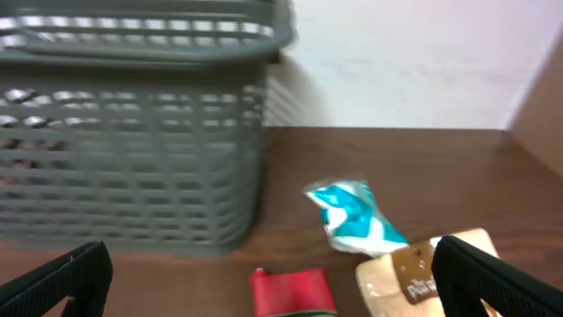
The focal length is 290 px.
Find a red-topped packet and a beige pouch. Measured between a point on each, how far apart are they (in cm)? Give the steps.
Red-topped packet: pixel (292, 294), depth ≈ 30.5 cm
Beige pouch: pixel (388, 304), depth ≈ 32.0 cm
Difference in the image plane ≈ 11.1 cm
Depth difference = 32.0 − 30.5 = 1.5 cm
Total distance = √(difference in the image plane² + depth difference²) = √(11.1² + 1.5²) = 11.2 cm
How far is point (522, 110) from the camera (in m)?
0.608
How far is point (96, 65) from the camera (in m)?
0.181
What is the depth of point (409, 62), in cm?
56.1
